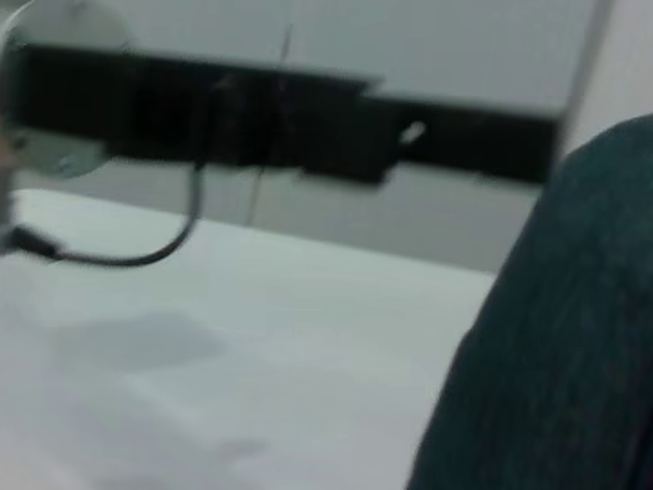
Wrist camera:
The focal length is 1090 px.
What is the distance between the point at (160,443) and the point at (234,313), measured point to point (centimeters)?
roughly 13.3 cm
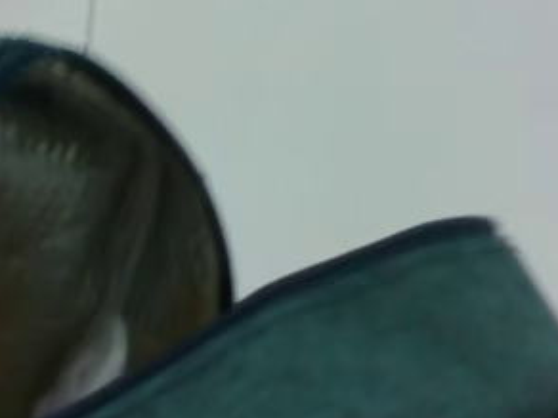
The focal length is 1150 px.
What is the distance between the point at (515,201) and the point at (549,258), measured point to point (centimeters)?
roughly 2.7 cm
